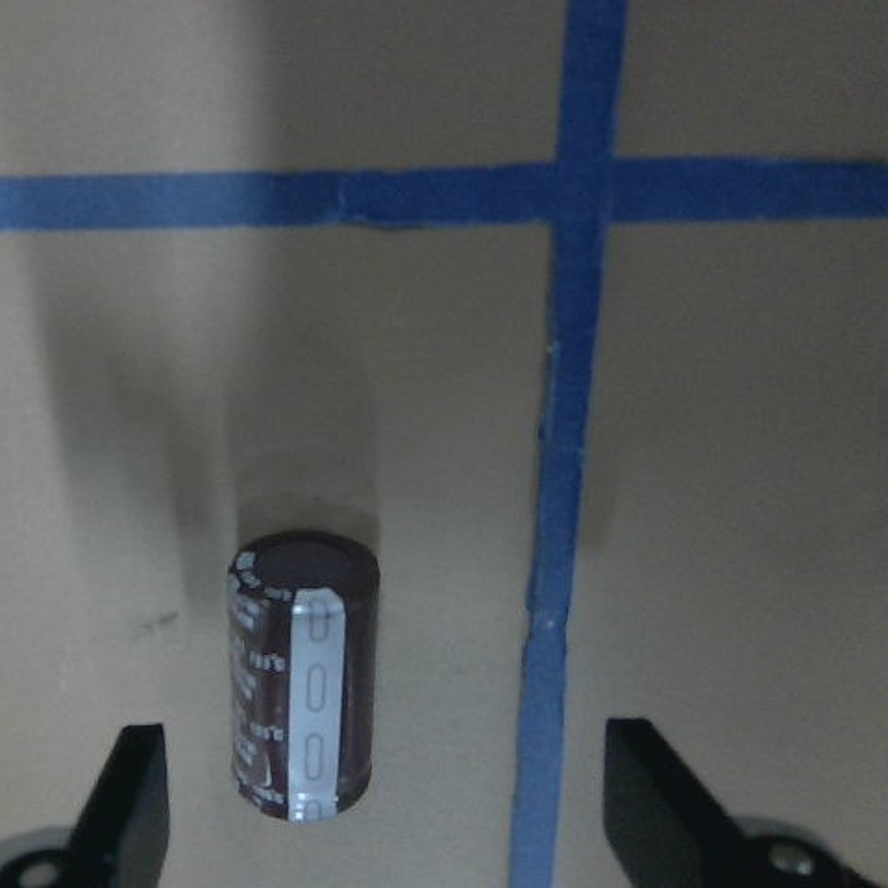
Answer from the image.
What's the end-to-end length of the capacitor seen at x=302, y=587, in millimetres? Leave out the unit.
56
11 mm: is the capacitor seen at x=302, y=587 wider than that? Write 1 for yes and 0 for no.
1
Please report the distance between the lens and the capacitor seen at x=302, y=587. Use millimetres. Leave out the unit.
156
